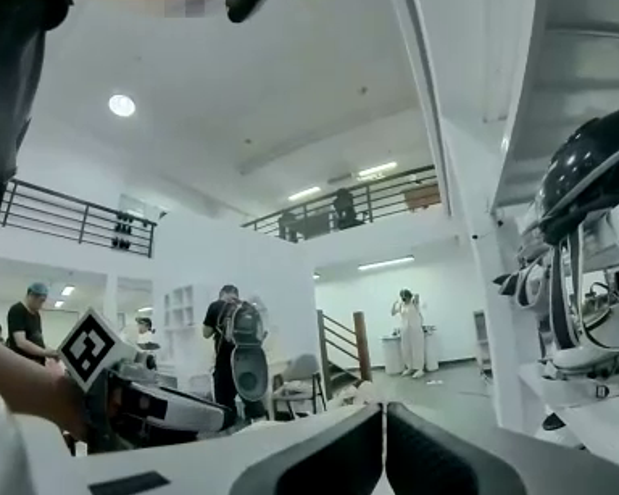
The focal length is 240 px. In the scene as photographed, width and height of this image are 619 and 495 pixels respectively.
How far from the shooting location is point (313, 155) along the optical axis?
269.55 inches

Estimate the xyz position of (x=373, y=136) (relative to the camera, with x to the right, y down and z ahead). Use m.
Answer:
(1.525, -2.969, 6.142)

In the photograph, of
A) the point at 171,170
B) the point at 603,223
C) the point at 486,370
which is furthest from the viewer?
the point at 171,170

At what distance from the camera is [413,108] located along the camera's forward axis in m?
5.151

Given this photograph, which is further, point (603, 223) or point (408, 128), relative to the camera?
point (408, 128)

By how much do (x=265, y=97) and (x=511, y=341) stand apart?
5918 mm

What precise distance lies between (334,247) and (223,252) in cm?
199.9

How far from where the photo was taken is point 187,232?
172.85 inches

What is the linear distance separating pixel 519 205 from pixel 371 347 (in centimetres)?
439.5

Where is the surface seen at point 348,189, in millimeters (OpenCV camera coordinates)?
(773, -1206, 5024)

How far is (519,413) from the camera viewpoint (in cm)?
71.7

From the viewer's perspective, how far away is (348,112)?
5.459 meters

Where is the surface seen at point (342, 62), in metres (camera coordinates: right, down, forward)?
(0.405, -3.574, 4.260)

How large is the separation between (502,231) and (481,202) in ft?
0.683

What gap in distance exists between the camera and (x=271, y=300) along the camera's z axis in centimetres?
310.0

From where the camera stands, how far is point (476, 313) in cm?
378.9

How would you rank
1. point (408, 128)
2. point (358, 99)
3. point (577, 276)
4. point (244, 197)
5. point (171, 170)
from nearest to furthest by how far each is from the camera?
1. point (577, 276)
2. point (358, 99)
3. point (408, 128)
4. point (171, 170)
5. point (244, 197)

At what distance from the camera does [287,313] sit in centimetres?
293.9

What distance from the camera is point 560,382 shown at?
13.93 inches

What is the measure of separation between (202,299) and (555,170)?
404.0 cm

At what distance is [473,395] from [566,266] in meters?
3.079

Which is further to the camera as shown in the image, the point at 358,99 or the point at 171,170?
the point at 171,170

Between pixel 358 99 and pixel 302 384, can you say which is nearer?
pixel 302 384
